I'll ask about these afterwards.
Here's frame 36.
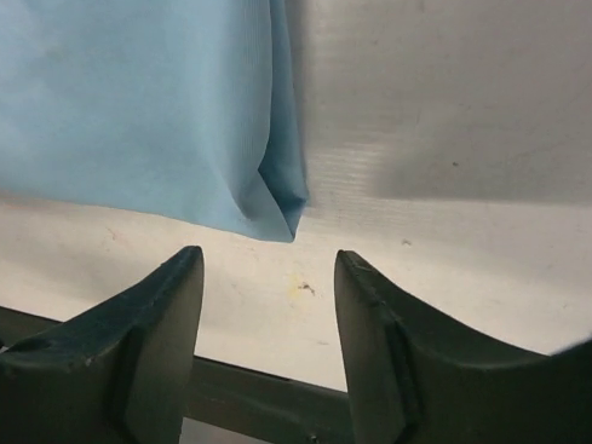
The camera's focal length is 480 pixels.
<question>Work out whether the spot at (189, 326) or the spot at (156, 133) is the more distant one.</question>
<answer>The spot at (156, 133)</answer>
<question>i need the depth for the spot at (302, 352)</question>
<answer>Approximately 272 mm</answer>
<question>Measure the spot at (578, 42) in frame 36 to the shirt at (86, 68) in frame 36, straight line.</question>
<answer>Approximately 130 mm</answer>
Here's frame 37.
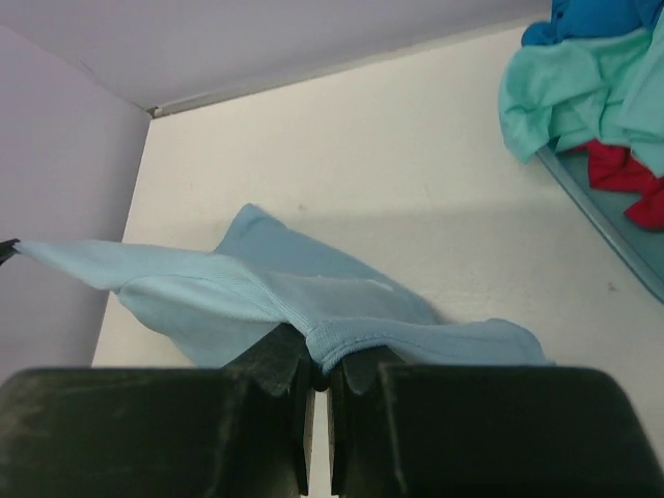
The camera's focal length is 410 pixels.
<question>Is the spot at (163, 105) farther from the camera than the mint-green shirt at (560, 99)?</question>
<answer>Yes</answer>
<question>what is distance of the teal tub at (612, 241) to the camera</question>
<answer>Approximately 444 mm</answer>
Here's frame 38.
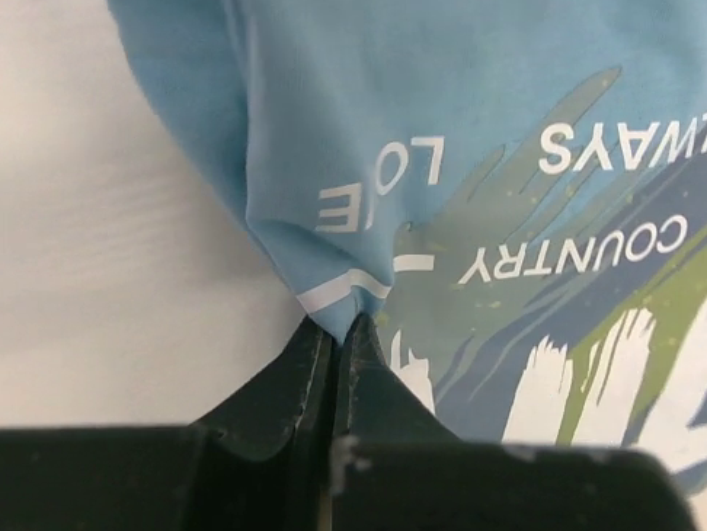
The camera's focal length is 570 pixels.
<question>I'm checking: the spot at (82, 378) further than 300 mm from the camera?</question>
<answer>No</answer>
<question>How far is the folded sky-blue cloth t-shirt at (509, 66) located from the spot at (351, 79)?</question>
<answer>Approximately 44 mm</answer>
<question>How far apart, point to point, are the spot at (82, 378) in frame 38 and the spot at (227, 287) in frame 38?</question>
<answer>Approximately 57 mm</answer>
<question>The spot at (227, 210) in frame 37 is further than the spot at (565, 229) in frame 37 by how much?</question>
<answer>Approximately 291 mm</answer>
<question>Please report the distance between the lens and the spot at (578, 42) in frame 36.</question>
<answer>Approximately 106 mm</answer>
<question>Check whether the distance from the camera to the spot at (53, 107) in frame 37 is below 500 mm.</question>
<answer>No</answer>
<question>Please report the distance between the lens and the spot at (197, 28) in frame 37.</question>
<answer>Approximately 719 mm</answer>
